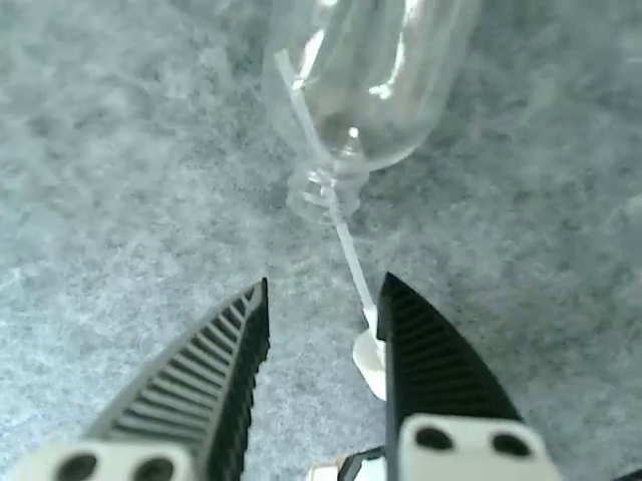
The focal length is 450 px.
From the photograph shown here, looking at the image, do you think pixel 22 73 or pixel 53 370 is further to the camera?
pixel 53 370

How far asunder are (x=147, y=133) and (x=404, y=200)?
8.2 centimetres

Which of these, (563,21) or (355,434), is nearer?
(563,21)

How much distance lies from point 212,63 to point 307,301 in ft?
0.272

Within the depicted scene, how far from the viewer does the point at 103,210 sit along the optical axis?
148mm

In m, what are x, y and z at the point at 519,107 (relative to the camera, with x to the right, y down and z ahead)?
(0.059, -0.040, 0.134)

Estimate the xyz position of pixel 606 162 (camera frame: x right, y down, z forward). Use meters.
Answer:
(0.088, -0.025, 0.141)

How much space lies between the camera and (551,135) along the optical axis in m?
0.138

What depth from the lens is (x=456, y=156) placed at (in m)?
0.140

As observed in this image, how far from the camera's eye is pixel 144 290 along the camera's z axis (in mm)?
160

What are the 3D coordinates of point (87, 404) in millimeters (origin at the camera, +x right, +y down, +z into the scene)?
(-94, 65, 182)

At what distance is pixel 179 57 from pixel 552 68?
107 millimetres

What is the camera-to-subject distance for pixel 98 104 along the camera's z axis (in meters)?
0.135

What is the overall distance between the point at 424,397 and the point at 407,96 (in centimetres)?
8.5

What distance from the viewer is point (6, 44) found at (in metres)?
0.128

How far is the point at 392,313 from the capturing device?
0.375 ft

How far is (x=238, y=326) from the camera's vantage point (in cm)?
11.0

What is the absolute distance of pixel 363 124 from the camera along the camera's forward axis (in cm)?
13.5

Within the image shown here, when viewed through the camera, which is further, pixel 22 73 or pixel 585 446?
pixel 585 446

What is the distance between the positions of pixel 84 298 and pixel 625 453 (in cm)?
22.7

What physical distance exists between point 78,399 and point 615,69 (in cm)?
22.0
